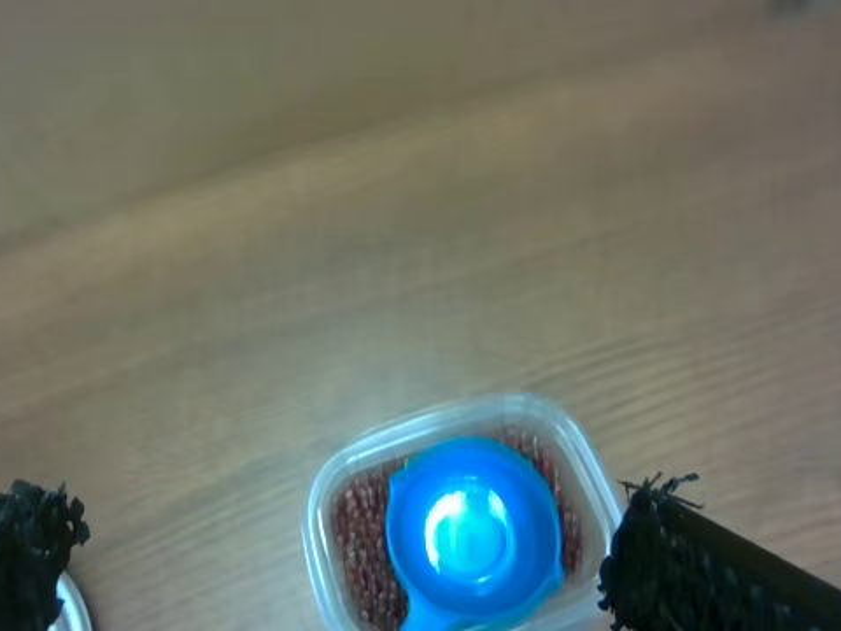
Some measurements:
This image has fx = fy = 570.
TCP delta to the blue scoop at (x=475, y=537): 66 millimetres to the right / 158 millimetres down / 149 millimetres forward
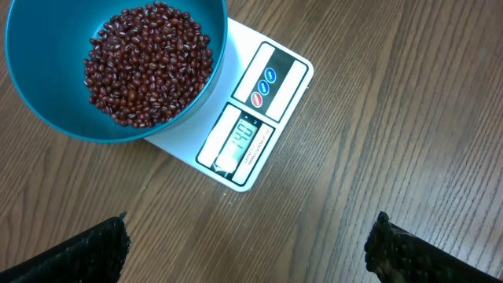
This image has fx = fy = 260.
TCP delta to the bowl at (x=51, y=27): 170 millimetres to the left / 66 millimetres up / 164 millimetres forward
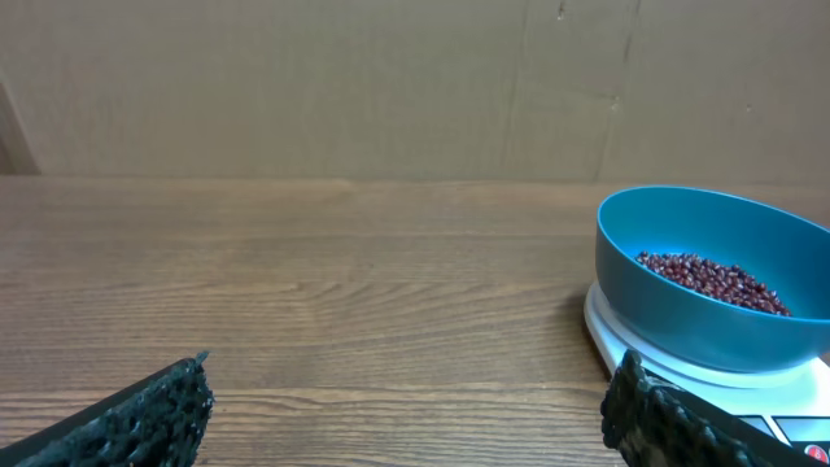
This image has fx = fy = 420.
TCP delta to the scale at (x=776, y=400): 229 millimetres to the right / 138 millimetres down / 122 millimetres forward
